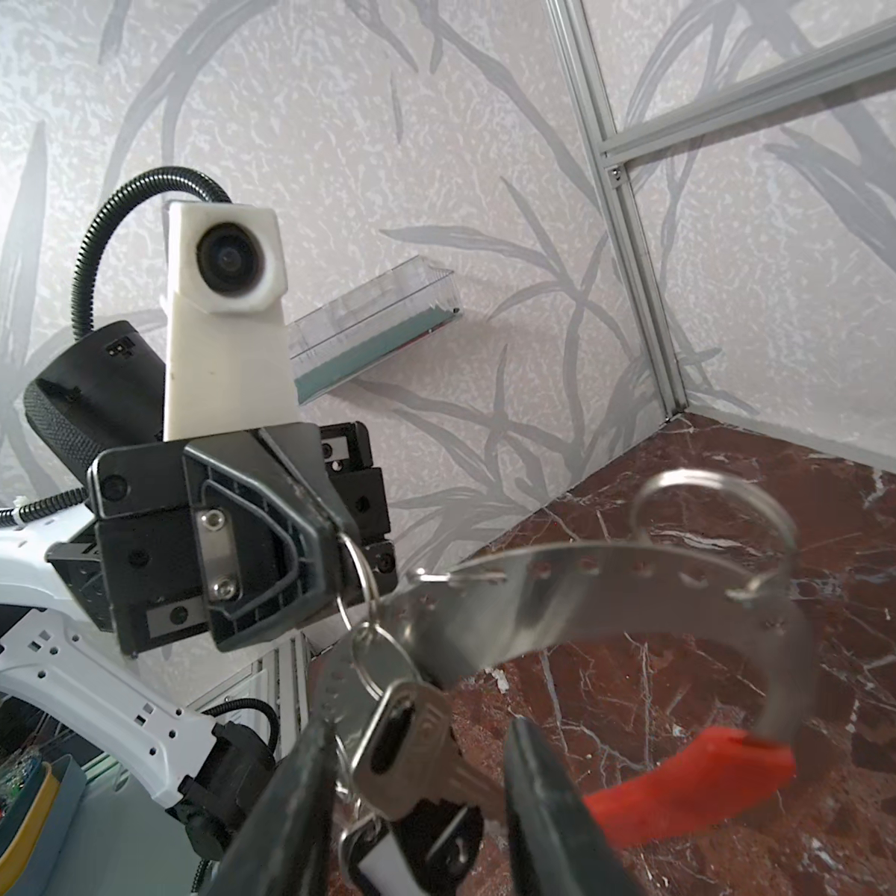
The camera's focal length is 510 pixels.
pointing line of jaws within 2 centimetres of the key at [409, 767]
yes
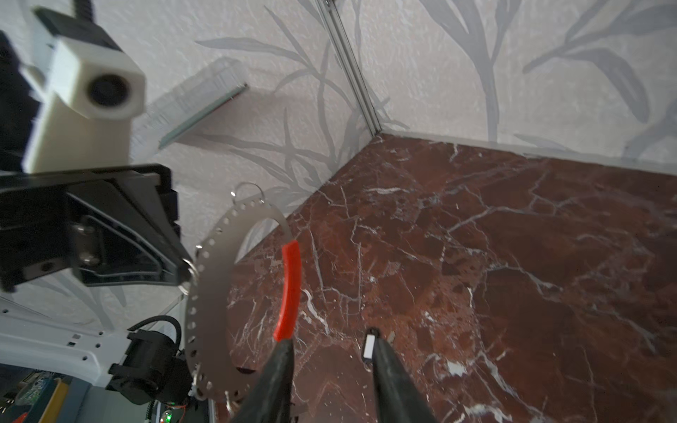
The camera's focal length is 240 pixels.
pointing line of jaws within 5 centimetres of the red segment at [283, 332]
no
